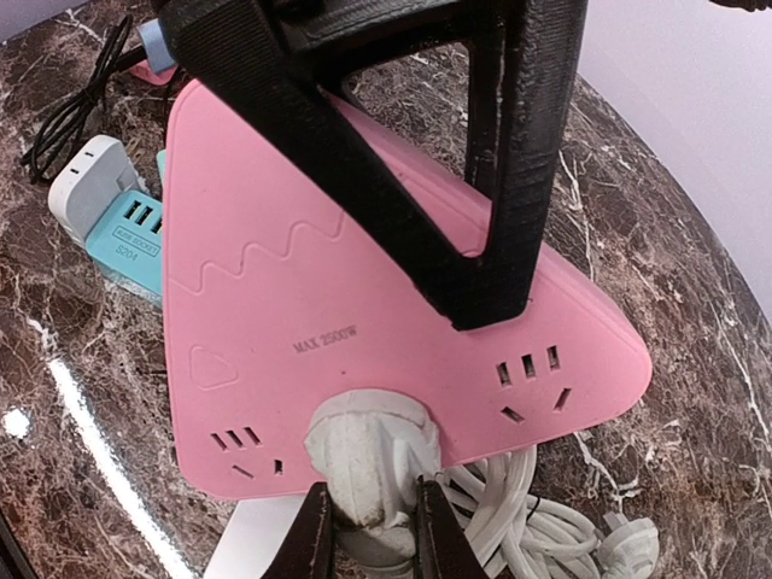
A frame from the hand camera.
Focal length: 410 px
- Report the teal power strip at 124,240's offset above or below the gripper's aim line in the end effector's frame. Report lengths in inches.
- The gripper should go 1 in up.
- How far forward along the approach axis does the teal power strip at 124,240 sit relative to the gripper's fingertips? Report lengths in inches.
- That'd be 5 in.
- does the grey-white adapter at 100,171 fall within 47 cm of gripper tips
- yes
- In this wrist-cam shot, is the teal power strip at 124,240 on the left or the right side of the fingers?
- Should be left.
